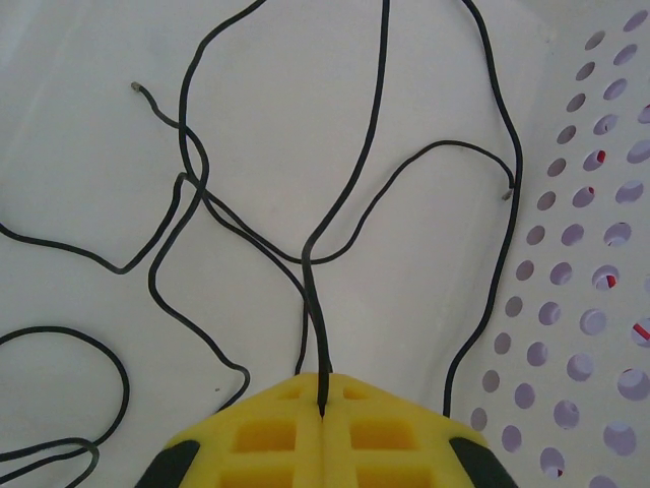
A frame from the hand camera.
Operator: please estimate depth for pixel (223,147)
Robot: 0.138 meters
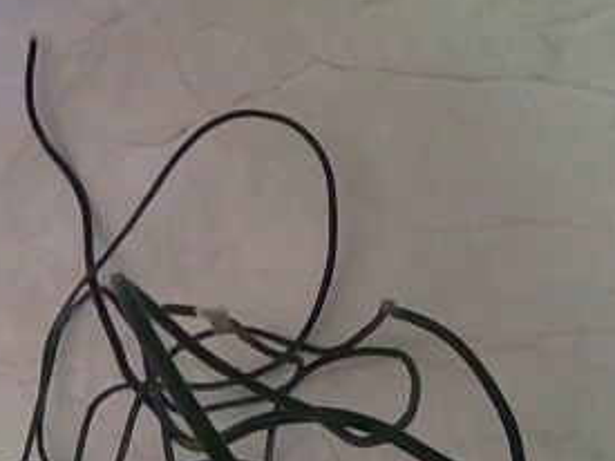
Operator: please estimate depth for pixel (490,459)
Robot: 0.174 meters
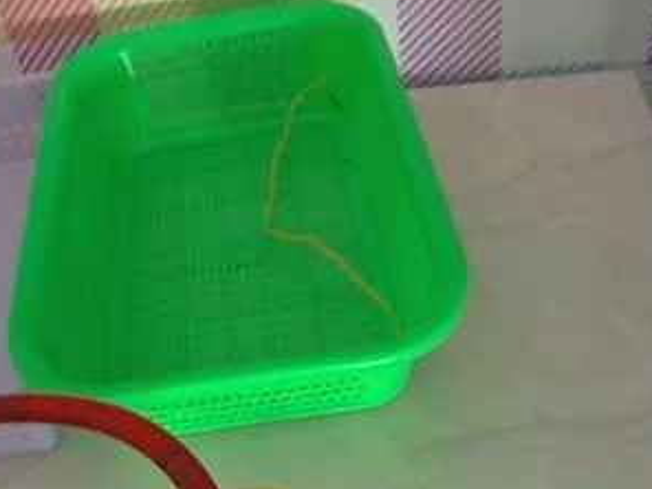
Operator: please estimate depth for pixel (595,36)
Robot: 0.778 meters
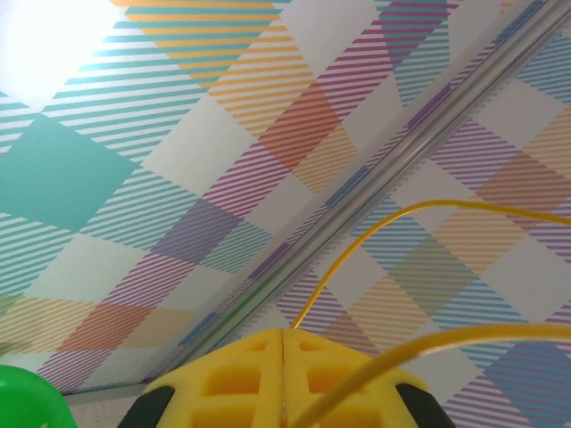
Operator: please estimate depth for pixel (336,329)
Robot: 0.549 meters
